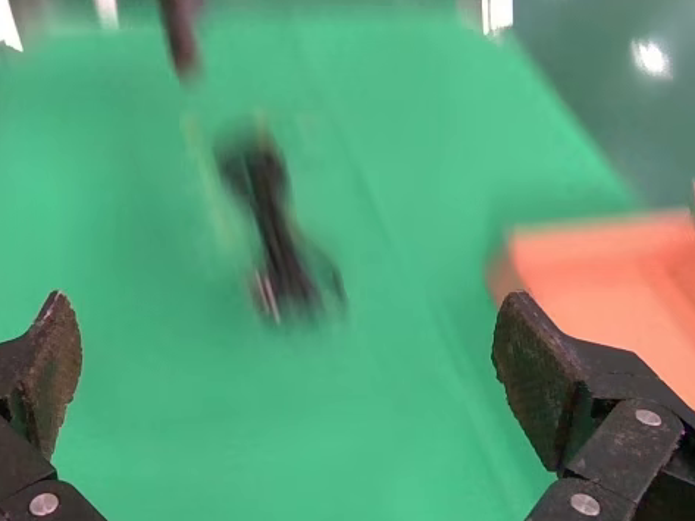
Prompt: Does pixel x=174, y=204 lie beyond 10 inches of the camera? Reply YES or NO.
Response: YES

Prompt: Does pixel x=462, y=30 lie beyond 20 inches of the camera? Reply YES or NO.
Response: YES

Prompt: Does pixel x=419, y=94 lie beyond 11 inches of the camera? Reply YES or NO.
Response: YES

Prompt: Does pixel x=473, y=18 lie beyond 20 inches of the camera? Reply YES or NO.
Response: YES

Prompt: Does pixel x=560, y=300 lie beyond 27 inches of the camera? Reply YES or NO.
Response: NO

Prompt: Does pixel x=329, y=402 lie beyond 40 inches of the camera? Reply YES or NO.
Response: NO

